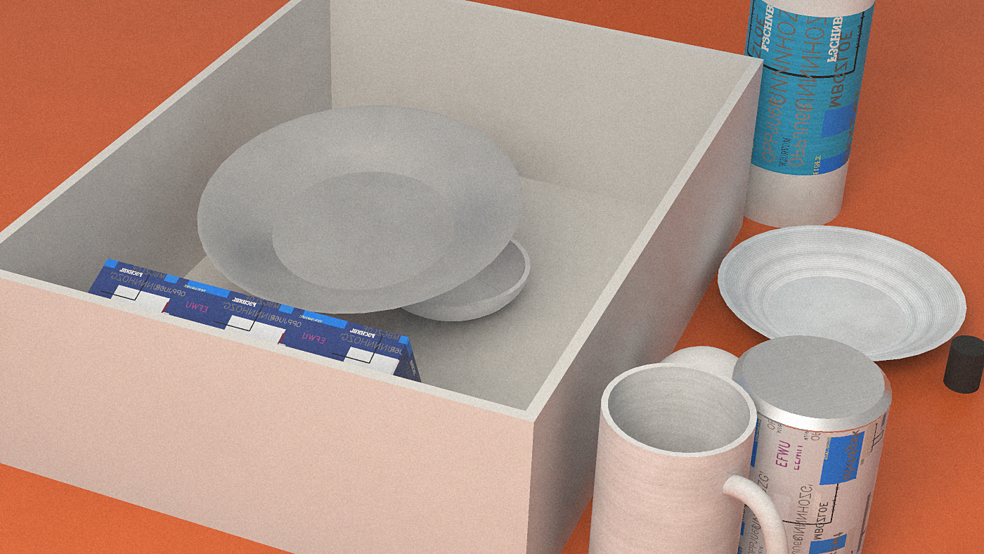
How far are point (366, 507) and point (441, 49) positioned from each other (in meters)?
0.42

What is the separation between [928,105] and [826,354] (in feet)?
1.71

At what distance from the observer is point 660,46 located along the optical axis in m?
1.10

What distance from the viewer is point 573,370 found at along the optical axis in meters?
0.81

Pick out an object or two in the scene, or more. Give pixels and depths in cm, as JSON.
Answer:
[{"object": "can", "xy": [814, 440], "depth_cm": 79.5}, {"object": "plate", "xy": [360, 209], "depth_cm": 101.2}]

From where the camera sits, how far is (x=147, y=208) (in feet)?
3.30

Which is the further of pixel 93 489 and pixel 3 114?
pixel 3 114

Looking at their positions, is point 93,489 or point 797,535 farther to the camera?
point 93,489

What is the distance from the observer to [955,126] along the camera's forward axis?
127.5cm

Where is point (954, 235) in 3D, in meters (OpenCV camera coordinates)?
(0.301, -0.027, 1.146)

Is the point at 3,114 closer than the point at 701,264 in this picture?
No

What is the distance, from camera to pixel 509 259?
106.8 cm

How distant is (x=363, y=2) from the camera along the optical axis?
1163 millimetres

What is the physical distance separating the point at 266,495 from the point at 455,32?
405 millimetres

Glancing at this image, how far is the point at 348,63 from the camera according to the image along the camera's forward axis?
1192mm

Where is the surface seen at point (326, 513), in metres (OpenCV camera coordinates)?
(-0.080, 0.114, 0.845)

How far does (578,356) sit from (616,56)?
0.35 metres

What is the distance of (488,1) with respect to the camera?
56.40 inches
